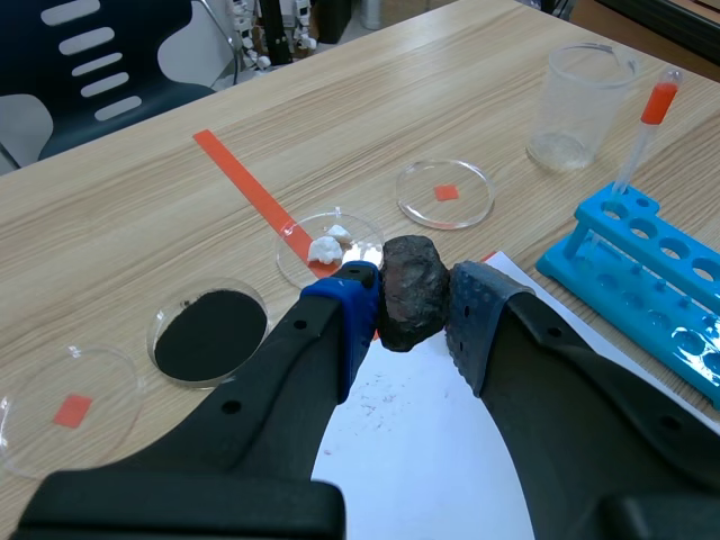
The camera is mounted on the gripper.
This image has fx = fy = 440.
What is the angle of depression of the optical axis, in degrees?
52
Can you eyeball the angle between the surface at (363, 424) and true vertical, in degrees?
90
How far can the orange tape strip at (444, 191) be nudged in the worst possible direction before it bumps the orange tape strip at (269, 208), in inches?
4.8
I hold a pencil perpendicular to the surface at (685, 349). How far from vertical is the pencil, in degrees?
2
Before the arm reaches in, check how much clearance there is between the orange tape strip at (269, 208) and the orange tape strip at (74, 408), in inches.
7.0
